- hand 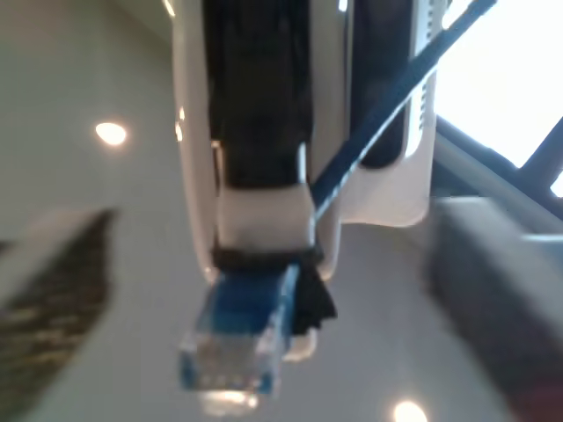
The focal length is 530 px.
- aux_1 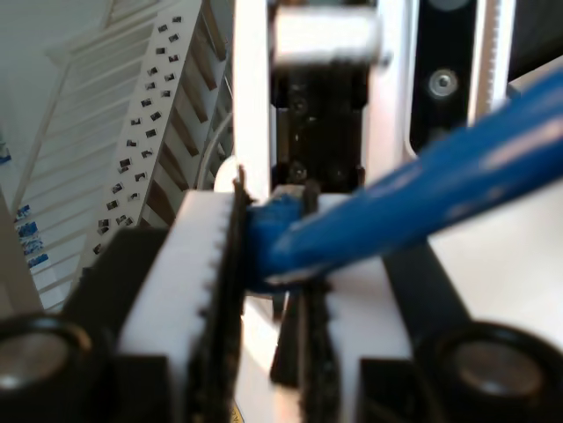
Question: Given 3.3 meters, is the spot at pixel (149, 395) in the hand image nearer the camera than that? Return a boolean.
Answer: True

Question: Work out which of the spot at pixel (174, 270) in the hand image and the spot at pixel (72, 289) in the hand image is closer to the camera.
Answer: spot at pixel (72, 289) in the hand image

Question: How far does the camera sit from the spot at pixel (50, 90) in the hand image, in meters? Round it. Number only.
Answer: 1.8

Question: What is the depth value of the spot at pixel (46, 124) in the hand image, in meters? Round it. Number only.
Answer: 1.8

